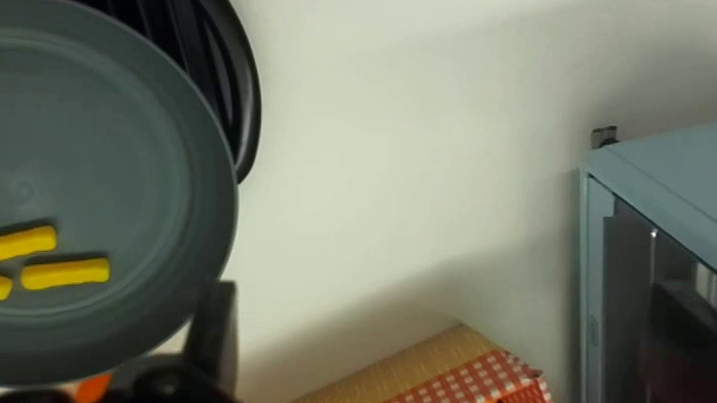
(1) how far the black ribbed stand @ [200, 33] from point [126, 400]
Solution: 0.354 m
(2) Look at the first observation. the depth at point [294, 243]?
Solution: 0.532 m
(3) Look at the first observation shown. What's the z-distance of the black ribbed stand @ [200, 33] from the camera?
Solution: 0.436 m
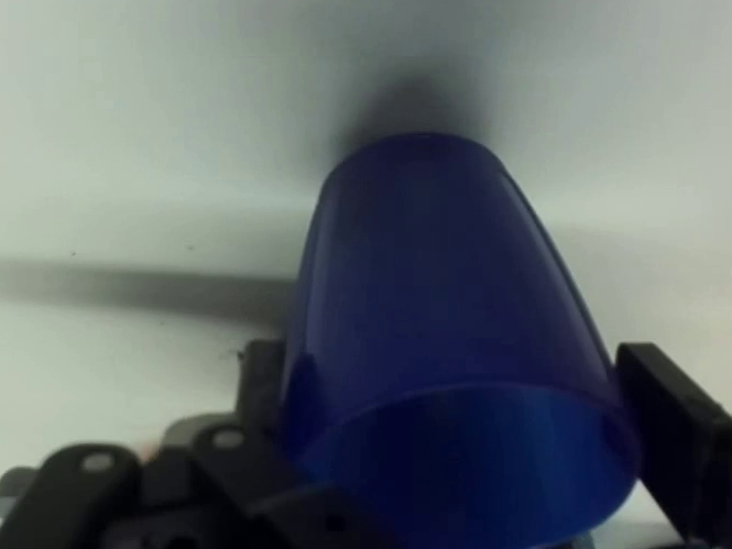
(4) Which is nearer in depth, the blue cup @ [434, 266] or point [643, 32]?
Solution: the blue cup @ [434, 266]
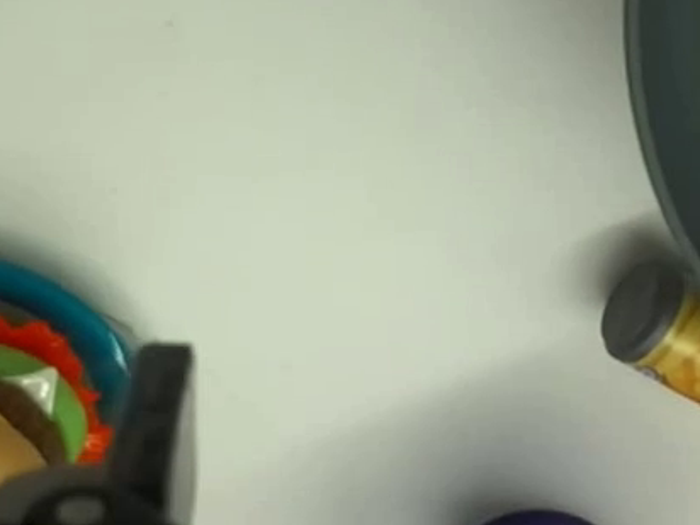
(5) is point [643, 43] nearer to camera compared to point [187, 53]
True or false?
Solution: true
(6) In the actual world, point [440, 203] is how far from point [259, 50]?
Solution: 0.061 m
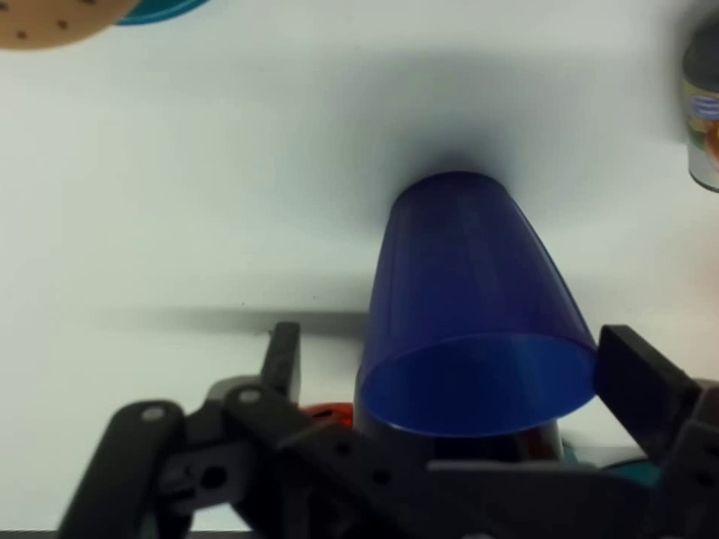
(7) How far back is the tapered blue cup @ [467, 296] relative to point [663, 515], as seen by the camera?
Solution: 0.084 m
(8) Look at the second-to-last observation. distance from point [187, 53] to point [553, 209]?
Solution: 0.100 m
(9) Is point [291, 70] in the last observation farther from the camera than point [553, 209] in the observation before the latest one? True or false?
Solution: false
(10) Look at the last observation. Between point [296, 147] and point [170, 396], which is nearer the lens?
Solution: point [296, 147]
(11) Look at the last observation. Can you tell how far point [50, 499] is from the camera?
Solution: 0.587 m
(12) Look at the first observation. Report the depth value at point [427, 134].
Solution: 0.521 m
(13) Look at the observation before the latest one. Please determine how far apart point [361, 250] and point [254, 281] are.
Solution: 0.030 m
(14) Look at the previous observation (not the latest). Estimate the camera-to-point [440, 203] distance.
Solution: 0.319 m
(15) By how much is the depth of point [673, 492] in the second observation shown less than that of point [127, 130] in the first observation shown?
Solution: 0.287 m
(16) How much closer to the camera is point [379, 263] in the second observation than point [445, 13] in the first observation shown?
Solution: 0.334 m
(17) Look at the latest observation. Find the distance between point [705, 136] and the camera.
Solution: 0.172 m
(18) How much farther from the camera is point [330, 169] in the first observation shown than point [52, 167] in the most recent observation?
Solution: 0.308 m
